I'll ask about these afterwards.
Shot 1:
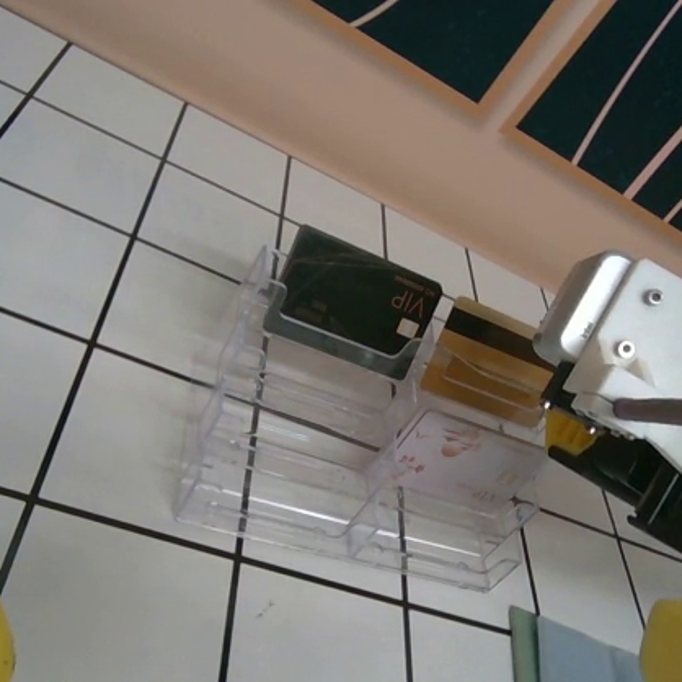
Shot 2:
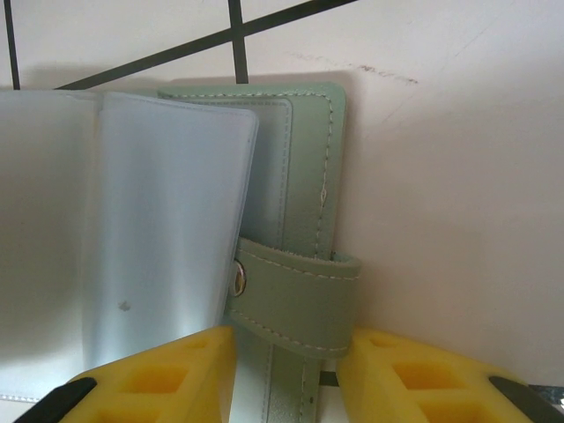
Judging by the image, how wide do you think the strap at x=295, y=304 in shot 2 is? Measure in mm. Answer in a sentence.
The strap at x=295, y=304 in shot 2 is roughly 28 mm across.

